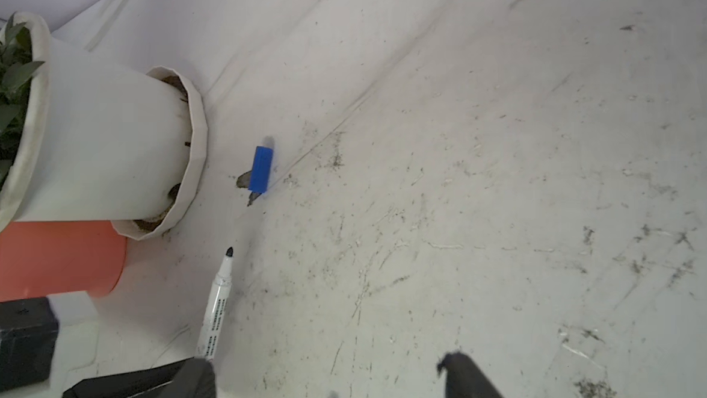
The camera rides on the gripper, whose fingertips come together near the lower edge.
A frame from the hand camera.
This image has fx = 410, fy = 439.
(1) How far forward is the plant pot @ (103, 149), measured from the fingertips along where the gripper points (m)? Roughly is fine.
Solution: 0.22
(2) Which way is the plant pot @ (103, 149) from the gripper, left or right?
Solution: left
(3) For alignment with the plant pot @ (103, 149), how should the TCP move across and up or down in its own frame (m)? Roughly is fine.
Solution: 0.17 left / 0.05 down
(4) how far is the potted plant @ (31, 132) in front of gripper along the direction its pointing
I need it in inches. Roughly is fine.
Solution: 7
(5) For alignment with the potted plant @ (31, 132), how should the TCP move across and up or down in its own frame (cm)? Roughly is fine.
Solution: 19 left / 2 down
